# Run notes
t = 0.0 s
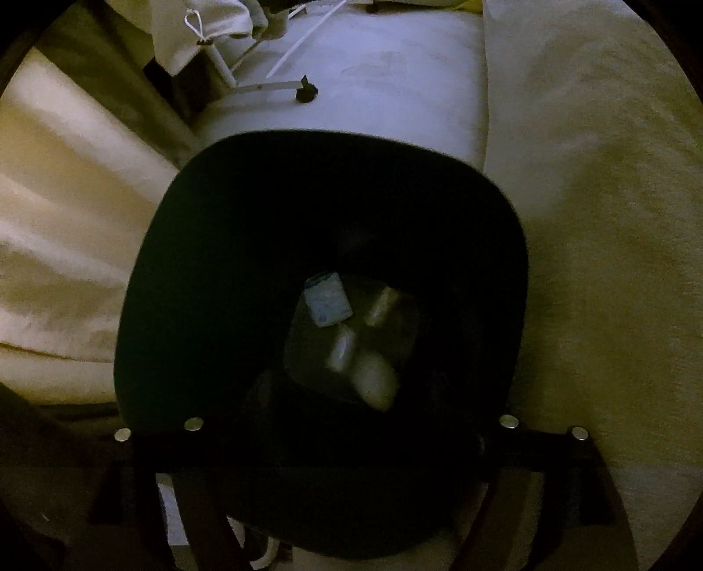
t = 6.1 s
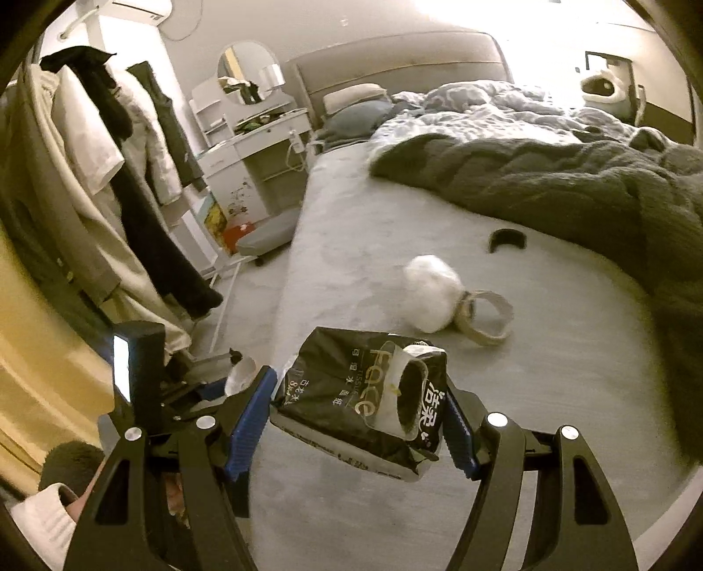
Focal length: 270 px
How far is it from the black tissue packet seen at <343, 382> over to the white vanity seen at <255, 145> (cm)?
170.3
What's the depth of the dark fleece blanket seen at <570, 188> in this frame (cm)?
22.1
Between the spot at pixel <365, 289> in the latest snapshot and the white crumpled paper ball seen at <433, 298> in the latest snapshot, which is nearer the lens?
white crumpled paper ball seen at <433, 298> in the latest snapshot
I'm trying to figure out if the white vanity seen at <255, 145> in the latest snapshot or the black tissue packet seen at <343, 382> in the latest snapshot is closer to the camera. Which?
black tissue packet
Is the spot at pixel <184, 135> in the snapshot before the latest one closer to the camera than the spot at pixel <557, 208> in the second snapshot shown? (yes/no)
No
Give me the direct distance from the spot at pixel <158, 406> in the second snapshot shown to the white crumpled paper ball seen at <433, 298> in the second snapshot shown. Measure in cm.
22.1
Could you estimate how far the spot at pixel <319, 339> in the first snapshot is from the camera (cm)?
35.2
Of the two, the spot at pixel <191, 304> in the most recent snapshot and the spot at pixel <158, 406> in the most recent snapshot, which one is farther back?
spot at pixel <191, 304> in the most recent snapshot
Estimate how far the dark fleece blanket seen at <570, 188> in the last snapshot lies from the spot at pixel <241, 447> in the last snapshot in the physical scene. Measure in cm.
37.5
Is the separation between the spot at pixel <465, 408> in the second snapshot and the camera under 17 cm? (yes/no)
Yes
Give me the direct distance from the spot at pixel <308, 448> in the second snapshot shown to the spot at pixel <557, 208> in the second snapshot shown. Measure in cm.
37.4
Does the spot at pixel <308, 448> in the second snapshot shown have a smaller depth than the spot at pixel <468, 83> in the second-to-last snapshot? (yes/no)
Yes
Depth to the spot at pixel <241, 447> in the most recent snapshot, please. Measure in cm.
7.0
